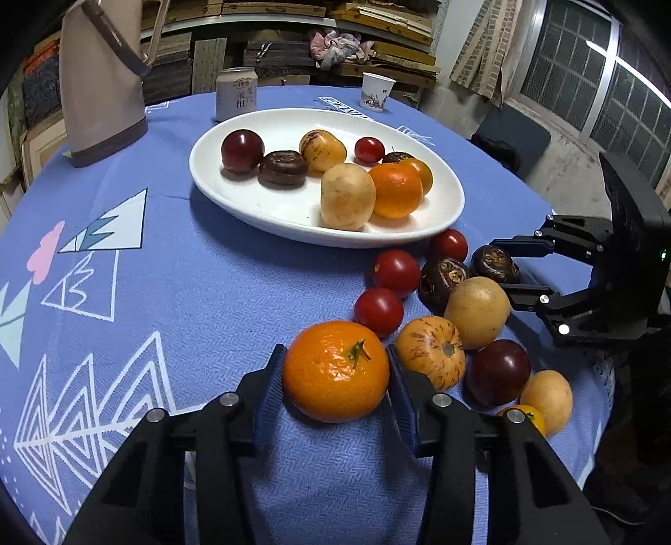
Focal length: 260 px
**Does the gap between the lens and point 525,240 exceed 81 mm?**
Yep

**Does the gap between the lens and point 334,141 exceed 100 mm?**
Yep

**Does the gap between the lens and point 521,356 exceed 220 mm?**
Nope

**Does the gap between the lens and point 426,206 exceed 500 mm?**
Nope

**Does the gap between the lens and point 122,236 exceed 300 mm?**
Nope

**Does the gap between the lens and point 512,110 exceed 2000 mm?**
Nope

